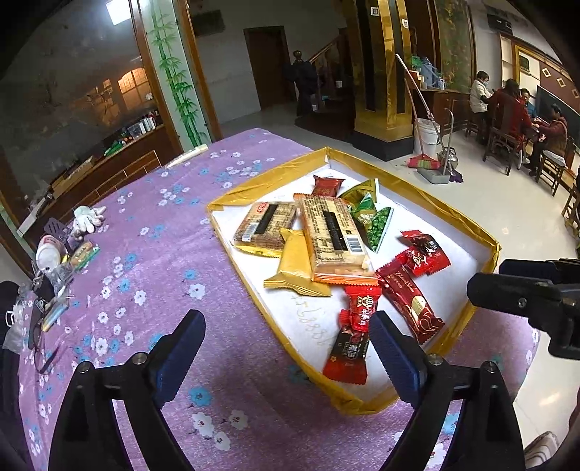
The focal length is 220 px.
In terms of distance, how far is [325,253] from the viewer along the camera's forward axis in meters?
0.201

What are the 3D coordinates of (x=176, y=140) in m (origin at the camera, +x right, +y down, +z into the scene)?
(-0.615, -0.609, 1.025)

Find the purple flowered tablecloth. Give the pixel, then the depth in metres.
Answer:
(163, 253), 0.311 metres

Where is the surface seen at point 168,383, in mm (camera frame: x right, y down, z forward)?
(-44, 50, 63)

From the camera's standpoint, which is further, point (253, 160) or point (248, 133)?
point (248, 133)

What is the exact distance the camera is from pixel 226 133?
328.1cm

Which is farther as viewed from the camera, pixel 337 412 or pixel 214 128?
pixel 214 128

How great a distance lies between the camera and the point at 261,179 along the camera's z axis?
333 millimetres

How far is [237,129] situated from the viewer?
3.309m

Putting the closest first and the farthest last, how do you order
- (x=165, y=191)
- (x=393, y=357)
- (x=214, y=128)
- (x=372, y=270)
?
(x=393, y=357), (x=372, y=270), (x=165, y=191), (x=214, y=128)

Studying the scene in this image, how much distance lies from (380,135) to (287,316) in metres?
2.115

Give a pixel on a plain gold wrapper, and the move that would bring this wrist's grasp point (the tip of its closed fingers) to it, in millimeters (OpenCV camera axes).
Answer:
(295,263), offset (9, -22, 82)

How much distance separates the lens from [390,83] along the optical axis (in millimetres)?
1353

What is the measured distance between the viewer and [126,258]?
324 mm

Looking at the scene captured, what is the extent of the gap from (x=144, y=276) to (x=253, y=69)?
493.1 centimetres

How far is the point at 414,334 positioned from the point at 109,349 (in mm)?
357

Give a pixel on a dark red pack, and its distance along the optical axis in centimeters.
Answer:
(328,185), 29.5 centimeters

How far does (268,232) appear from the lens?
27.0cm

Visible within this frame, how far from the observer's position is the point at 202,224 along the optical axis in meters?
0.344

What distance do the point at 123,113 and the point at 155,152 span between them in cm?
36.8
